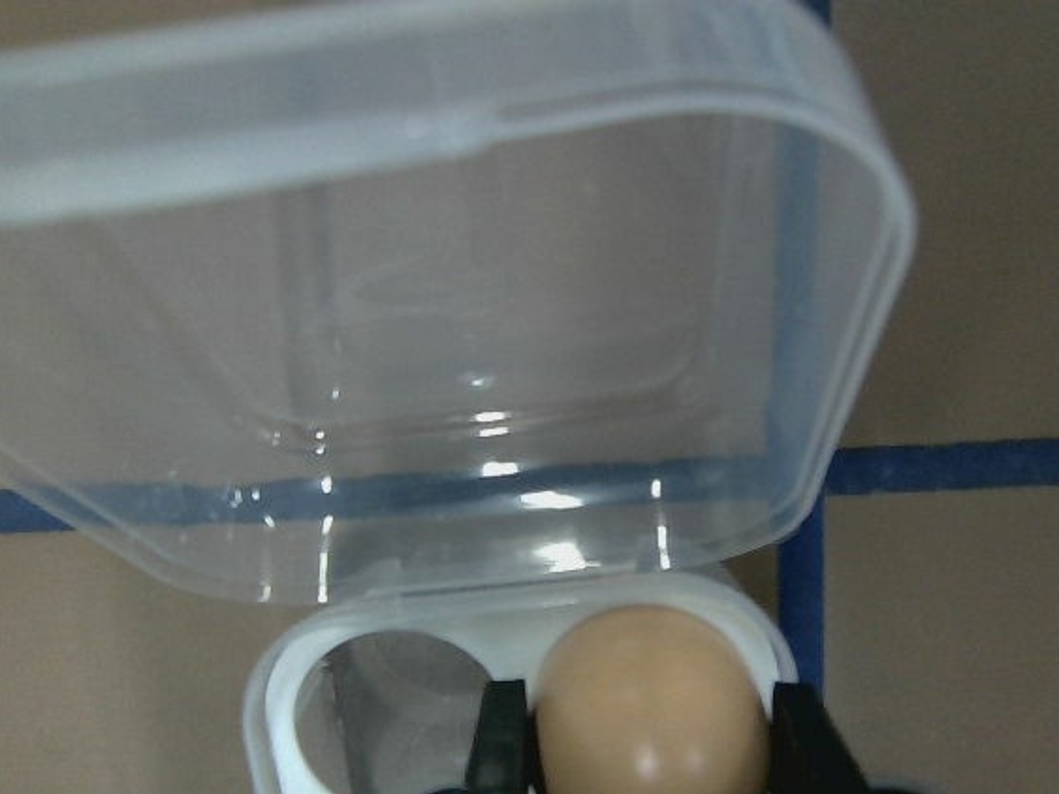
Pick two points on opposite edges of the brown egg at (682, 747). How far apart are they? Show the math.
Actual size ~ 3.7 cm
Edges: (538, 747), (768, 747)
Apparent size = 768 - 538 = 230 px
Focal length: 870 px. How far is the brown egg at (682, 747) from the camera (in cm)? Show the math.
Depth = focal length * actual size / apparent size = 870 * 3.7 / 230 = 14.0 cm
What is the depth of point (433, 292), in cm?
17.6
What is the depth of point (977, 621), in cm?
18.9
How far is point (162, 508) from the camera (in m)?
0.19
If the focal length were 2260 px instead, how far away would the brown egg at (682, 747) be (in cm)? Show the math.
Depth = focal length * actual size / apparent size = 2260 * 3.7 / 230 = 36.4 cm
